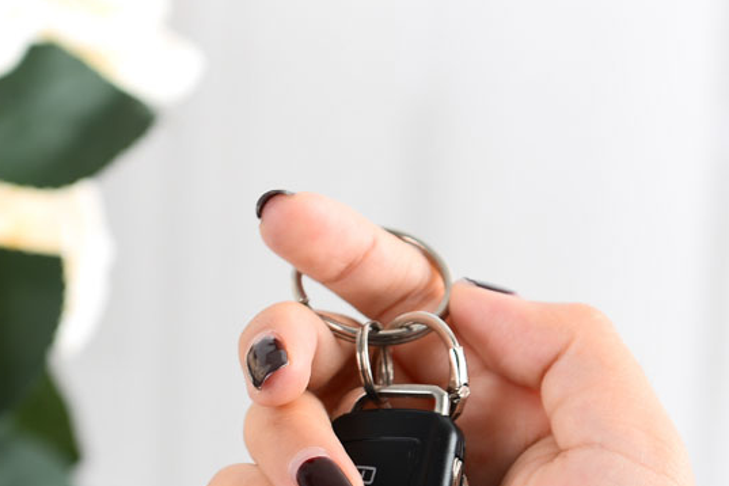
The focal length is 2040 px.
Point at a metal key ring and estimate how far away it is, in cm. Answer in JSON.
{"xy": [399, 326], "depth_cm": 43.0}
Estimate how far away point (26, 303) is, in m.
0.472
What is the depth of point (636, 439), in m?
0.425
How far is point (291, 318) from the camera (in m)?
0.416
